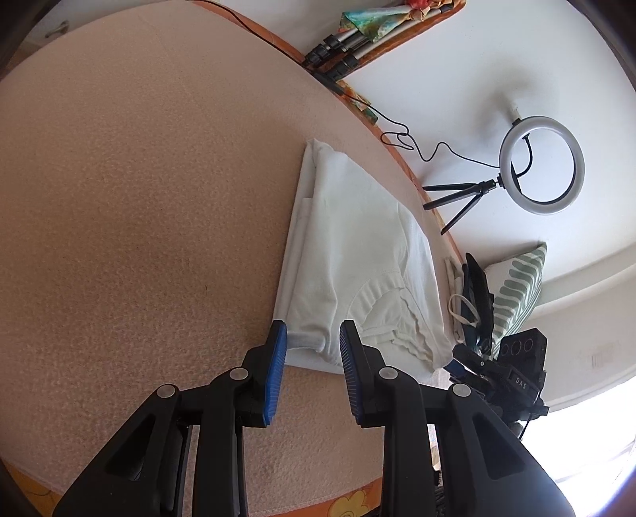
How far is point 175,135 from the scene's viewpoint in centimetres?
12.7

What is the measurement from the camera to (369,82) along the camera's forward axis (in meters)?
0.391

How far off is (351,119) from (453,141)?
1.002 feet

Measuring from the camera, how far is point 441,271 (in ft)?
1.530

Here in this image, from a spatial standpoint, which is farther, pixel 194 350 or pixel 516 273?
pixel 516 273

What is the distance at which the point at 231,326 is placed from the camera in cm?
12.3

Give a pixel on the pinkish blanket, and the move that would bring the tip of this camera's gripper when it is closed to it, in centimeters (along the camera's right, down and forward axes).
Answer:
(139, 199), offset (-9.3, -6.9, -2.7)

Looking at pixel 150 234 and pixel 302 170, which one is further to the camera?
pixel 302 170

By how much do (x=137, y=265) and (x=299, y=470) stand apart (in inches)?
5.97

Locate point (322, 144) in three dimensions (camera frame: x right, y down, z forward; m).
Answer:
(0.009, -0.119, 0.223)

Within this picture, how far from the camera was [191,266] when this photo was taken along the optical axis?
0.117 m

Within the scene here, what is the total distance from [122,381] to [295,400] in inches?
3.91

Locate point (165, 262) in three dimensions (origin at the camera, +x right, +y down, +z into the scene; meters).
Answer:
(-0.075, -0.001, 0.107)

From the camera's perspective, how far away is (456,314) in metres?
0.428

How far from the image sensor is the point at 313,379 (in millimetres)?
147

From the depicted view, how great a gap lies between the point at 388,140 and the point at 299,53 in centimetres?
27.7

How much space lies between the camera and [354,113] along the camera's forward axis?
384 millimetres

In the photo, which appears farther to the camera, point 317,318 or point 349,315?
point 349,315
